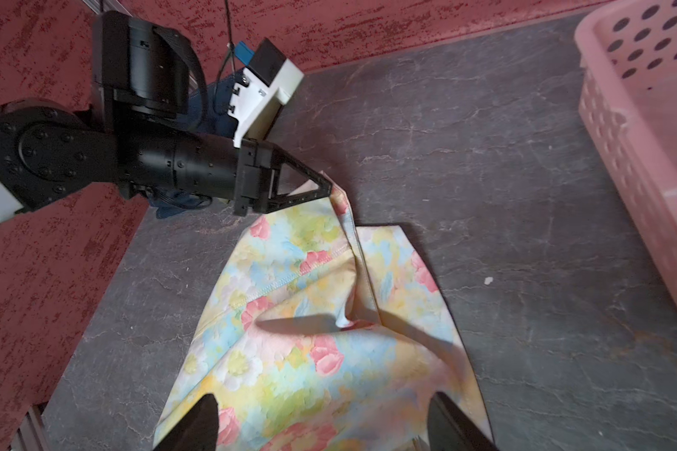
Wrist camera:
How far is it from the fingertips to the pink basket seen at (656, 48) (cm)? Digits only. 33.5
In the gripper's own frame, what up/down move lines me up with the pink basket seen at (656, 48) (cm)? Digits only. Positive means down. -11.8
